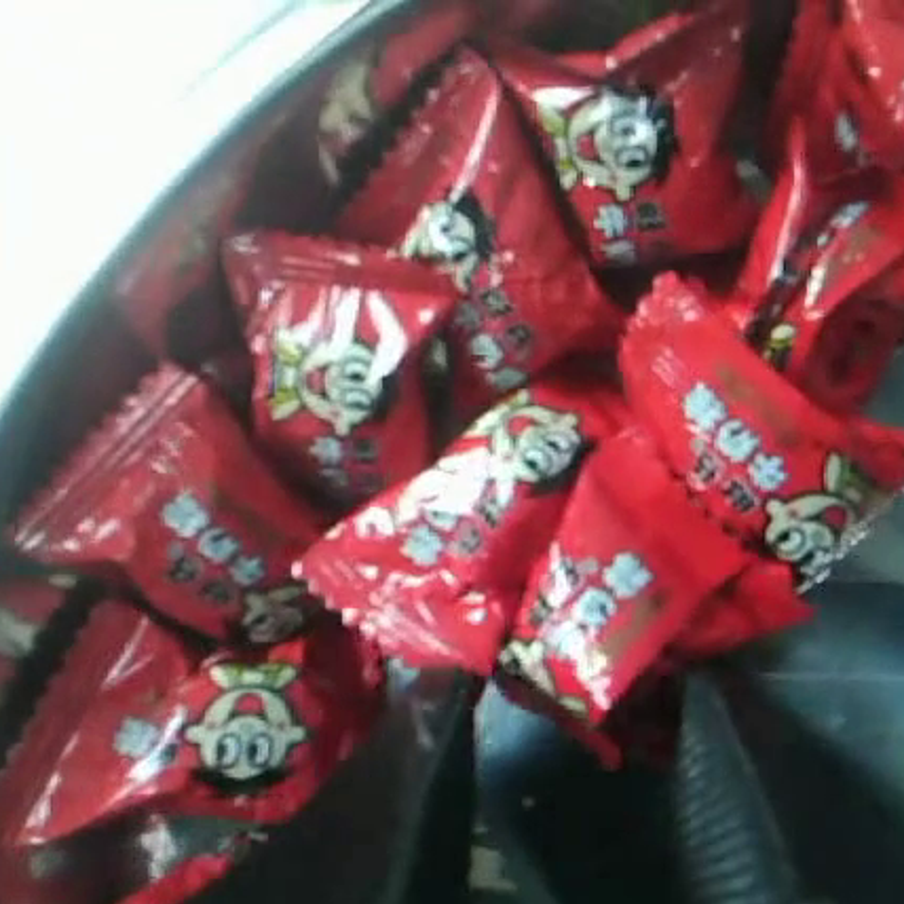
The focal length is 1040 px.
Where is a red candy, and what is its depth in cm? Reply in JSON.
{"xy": [163, 505], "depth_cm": 12.0}
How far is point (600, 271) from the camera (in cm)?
12.6
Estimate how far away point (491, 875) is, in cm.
12.3
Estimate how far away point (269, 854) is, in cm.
7.7
